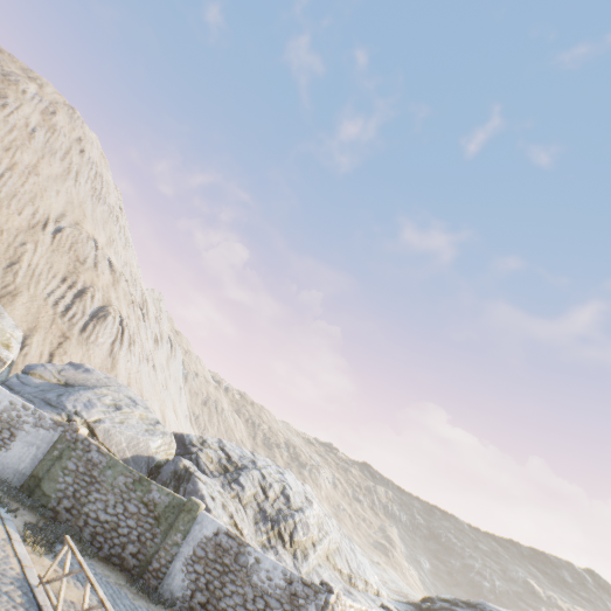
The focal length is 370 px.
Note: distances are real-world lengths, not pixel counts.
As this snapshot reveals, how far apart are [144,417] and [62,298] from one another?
28713 millimetres

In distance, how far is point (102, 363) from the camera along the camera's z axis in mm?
41378

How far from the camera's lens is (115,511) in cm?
1458

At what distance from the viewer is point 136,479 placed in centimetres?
1513

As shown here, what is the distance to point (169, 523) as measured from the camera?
14.5 meters

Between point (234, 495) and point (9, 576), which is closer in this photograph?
point (9, 576)

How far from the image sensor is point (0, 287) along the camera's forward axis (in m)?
35.4

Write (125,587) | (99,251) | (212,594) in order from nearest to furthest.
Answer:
1. (125,587)
2. (212,594)
3. (99,251)

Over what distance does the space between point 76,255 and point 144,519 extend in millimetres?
47078

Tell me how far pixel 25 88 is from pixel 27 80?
19.4 ft

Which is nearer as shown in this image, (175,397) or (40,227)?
(40,227)

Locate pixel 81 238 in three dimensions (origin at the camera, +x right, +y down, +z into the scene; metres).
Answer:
(-33.59, -9.92, 53.61)

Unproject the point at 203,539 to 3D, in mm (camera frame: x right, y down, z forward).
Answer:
(-3965, 8969, 14339)

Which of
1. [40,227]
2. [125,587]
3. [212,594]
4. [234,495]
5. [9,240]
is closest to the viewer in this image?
[125,587]

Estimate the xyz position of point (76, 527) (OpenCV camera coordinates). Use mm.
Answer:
(-8973, 8644, 14240)

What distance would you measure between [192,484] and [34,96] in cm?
7518

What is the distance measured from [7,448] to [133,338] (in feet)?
126

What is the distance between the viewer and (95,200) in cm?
6817

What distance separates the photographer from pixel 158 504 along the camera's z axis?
14772mm

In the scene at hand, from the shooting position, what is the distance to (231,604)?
13503 millimetres

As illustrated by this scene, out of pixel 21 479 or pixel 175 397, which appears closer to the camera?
pixel 21 479

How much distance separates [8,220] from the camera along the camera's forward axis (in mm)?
42432

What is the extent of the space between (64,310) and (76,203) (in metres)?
28.8
